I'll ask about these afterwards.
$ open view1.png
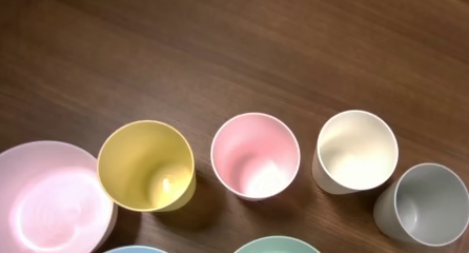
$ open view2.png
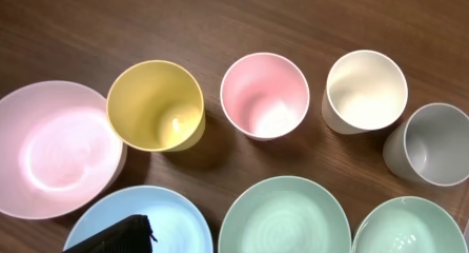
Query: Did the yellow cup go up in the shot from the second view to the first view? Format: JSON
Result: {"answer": "no"}
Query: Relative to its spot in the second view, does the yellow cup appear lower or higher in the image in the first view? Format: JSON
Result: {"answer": "lower"}
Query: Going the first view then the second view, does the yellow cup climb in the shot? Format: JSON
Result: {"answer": "yes"}
